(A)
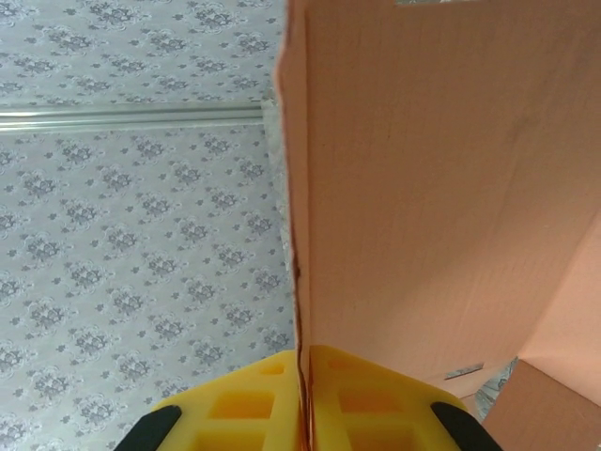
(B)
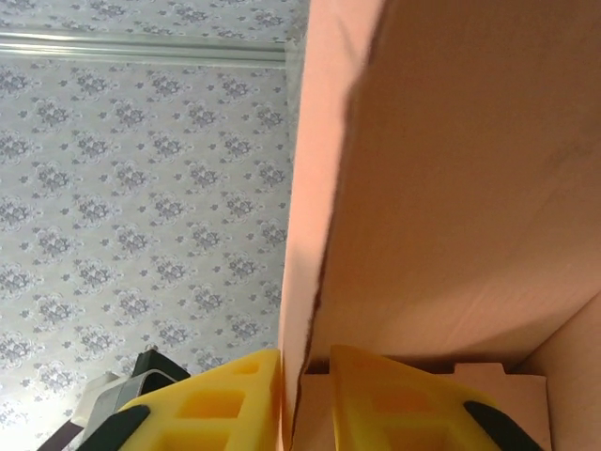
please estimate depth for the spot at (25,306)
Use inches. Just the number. 24.3
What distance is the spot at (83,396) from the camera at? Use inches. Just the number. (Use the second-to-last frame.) 24.2
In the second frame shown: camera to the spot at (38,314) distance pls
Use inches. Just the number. 24.4
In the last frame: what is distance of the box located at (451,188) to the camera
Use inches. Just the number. 3.2
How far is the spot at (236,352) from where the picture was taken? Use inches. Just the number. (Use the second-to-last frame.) 27.1
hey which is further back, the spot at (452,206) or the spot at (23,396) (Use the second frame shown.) spot at (23,396)
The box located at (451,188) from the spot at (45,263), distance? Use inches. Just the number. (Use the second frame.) 28.7
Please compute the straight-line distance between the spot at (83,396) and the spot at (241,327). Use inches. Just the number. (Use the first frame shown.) 11.3
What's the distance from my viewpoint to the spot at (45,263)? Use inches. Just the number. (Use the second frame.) 24.7
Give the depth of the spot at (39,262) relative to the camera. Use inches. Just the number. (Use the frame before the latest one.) 25.0
